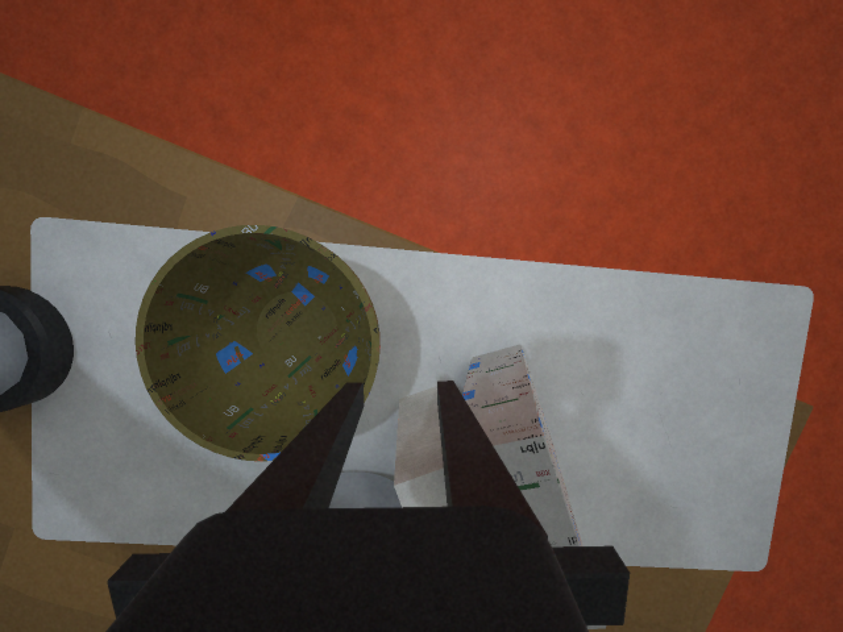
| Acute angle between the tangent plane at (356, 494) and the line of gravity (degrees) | 0 deg |
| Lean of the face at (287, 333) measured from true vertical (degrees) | 90 deg |
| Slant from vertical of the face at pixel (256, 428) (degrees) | 16 deg |
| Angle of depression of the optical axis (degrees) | 85 deg |
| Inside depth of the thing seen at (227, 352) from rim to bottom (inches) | 2.6 in |
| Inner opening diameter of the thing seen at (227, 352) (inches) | 4.9 in |
